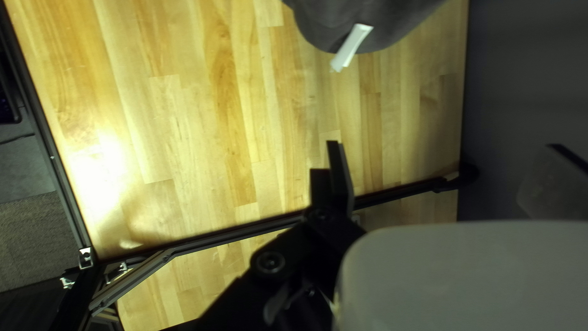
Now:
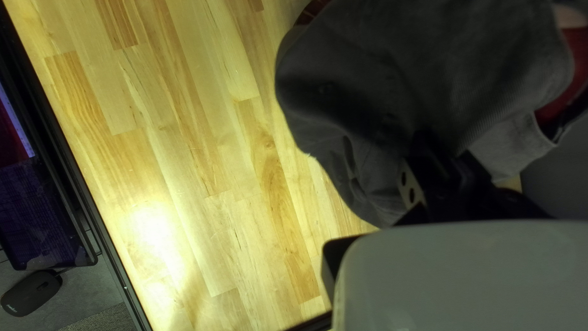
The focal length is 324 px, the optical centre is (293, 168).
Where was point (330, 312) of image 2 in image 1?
[264, 220]
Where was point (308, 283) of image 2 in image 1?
[246, 188]
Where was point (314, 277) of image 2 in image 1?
[253, 183]
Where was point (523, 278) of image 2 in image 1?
on the gripper
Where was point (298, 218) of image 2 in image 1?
[245, 119]
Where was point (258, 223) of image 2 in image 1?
[202, 116]
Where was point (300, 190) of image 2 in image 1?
[251, 92]
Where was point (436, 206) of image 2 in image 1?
on the gripper
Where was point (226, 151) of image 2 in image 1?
[177, 32]
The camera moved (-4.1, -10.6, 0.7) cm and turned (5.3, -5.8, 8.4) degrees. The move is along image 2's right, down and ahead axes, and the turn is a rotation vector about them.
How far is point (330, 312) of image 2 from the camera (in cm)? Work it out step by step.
Same point in image 1: (264, 220)
Lens distortion: small
Corrected for the turn = (264, 220) rotated by (-5.3, 5.8, -8.4) degrees = (307, 252)
Parallax in y = 252 - 312 = -60 px
Pixels from centre = 252 - 168 = 84 px
Depth = (focal length * move down - pixels from centre * move ahead) / parallax = (324 * (-10.6) - 84 * 0.7) / (-60) = (-3434.4 - 58.8) / (-60) = -3493.2 / (-60) = 58.2 cm
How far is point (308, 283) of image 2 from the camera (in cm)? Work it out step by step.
Same point in image 1: (246, 188)
Lens distortion: small
Corrected for the turn = (246, 188) rotated by (-5.3, 5.8, -8.4) degrees = (284, 222)
Parallax in y = 222 - 283 = -61 px
Pixels from centre = 222 - 168 = 54 px
Depth = (focal length * move down - pixels from centre * move ahead) / parallax = (324 * (-10.6) - 54 * 0.7) / (-61) = (-3434.4 - 37.8) / (-61) = -3472.2 / (-61) = 56.9 cm
